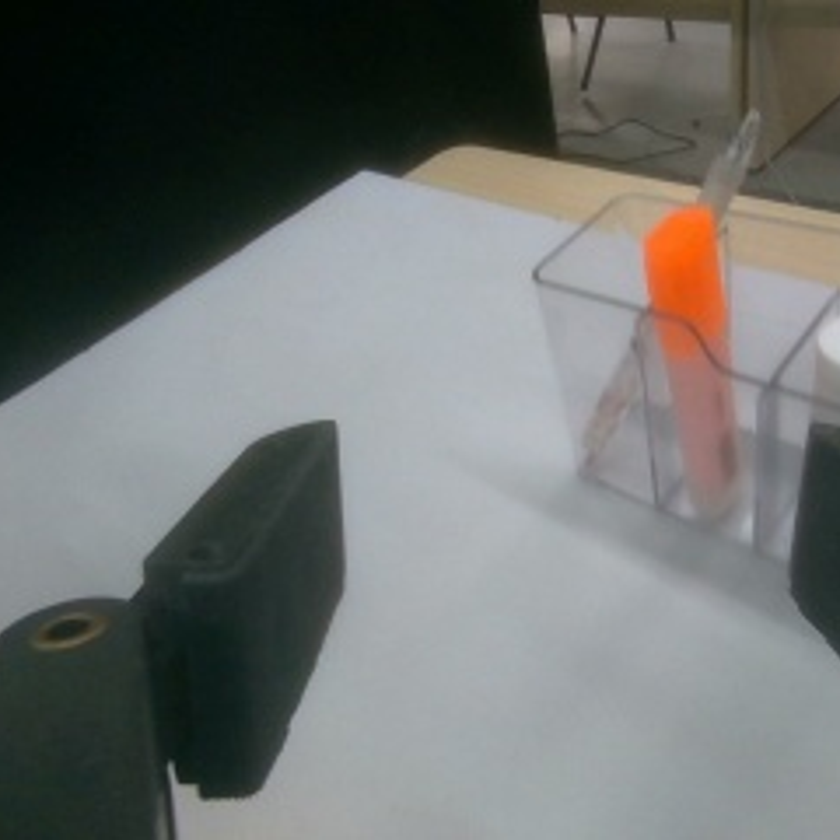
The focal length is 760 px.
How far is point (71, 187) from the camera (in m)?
0.80
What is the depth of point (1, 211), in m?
0.75
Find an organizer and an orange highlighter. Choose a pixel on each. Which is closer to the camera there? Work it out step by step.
Organizer: at (813, 274), depth ≈ 25.7 cm
Orange highlighter: at (684, 267), depth ≈ 22.0 cm
Compare the depths: 22.0 < 25.7
Closer: orange highlighter
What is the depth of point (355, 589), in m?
0.31
